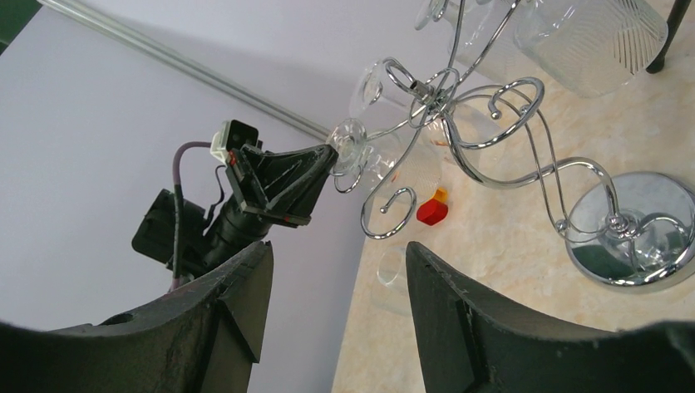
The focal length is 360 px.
the point at (580,308) depth value: 17 inches.
nearer of the point at (339,323) and the point at (170,20): The point at (170,20).
distant one of the point at (336,209), the point at (507,218): The point at (336,209).
